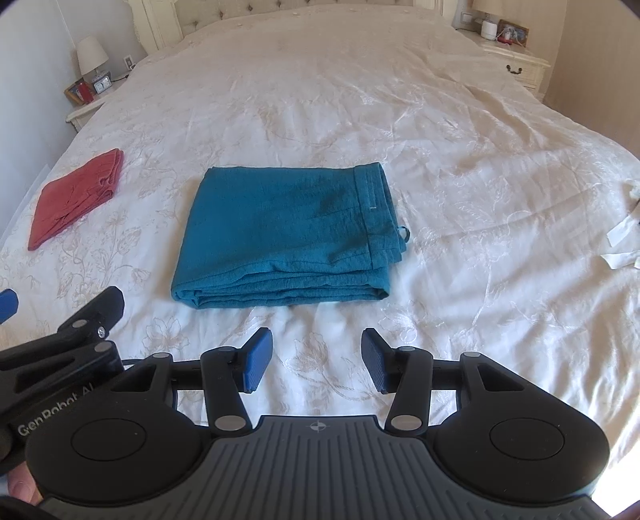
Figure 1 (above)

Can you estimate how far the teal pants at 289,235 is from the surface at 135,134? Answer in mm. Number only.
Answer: 651
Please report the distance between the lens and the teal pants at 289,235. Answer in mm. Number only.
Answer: 418
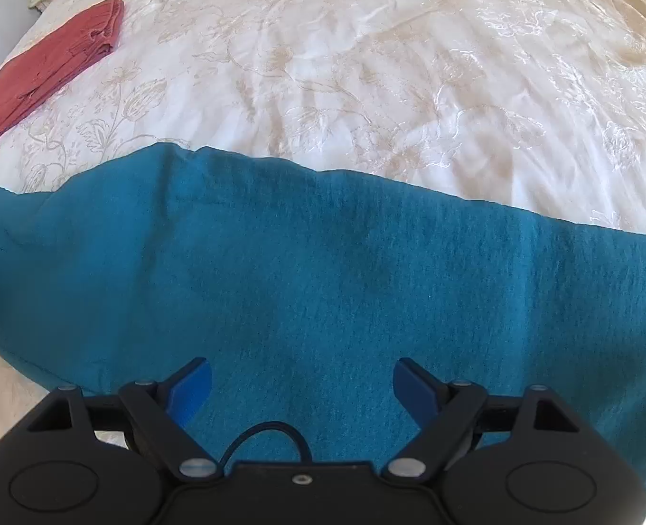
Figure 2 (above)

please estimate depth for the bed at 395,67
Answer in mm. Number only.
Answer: 305
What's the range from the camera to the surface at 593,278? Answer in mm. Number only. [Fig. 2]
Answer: 202
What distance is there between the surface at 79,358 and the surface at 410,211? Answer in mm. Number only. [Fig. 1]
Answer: 449
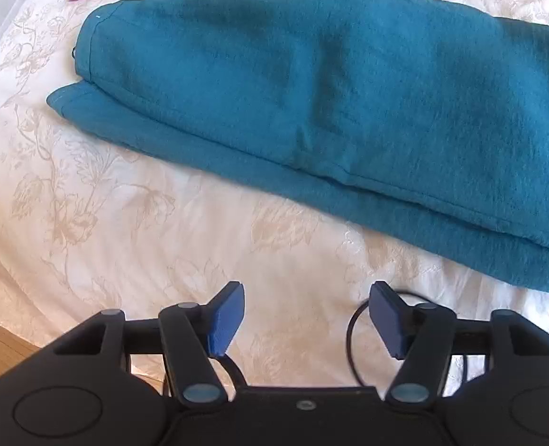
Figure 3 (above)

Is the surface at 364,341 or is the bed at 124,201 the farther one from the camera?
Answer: bed at 124,201
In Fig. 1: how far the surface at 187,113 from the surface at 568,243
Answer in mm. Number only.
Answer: 936
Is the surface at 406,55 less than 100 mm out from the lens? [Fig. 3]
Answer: No
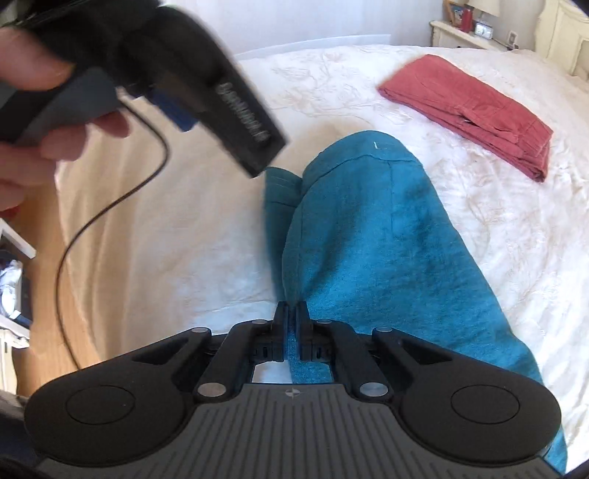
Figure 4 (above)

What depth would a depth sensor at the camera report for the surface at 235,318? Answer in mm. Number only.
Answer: 232
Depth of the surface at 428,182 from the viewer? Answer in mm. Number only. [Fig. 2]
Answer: 260
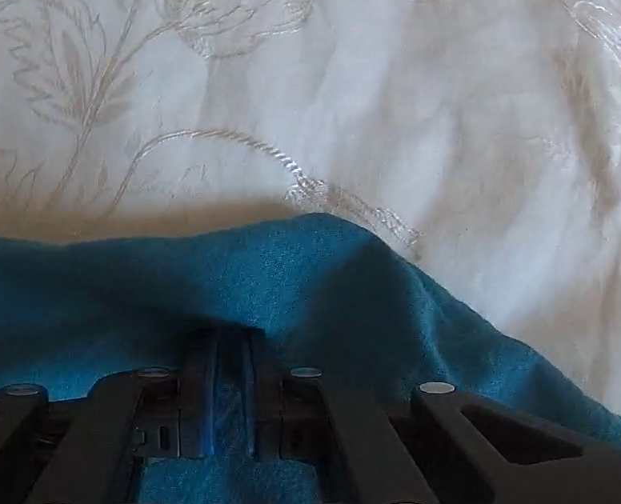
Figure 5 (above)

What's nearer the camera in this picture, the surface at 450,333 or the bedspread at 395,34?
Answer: surface at 450,333
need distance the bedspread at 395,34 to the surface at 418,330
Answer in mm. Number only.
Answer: 109
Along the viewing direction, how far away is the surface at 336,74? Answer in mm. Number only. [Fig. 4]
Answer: 405
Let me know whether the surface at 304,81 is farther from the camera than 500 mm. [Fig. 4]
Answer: No
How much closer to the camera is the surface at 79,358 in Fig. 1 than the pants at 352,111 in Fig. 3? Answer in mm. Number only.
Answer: 214
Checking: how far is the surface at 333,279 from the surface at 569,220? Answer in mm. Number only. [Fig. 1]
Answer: 403
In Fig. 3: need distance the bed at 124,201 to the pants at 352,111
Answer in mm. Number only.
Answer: 233
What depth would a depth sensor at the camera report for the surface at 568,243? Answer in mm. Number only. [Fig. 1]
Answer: 345
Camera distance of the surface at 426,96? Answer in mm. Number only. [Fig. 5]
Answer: 192
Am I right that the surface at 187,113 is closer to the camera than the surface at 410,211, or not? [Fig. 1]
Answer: No
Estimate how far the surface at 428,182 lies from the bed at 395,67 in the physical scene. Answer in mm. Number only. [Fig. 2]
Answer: 138
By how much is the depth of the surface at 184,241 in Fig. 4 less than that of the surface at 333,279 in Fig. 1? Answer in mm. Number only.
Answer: 93
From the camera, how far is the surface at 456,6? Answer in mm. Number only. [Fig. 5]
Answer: 200
